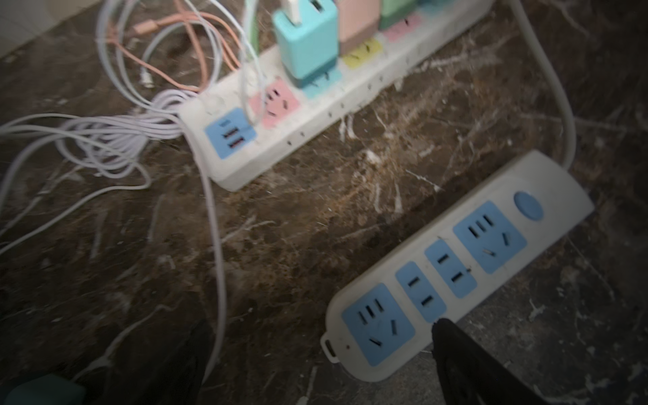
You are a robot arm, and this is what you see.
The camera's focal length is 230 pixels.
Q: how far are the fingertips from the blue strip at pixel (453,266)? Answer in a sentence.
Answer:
The blue strip at pixel (453,266) is located 9.9 cm from the end effector's fingertips.
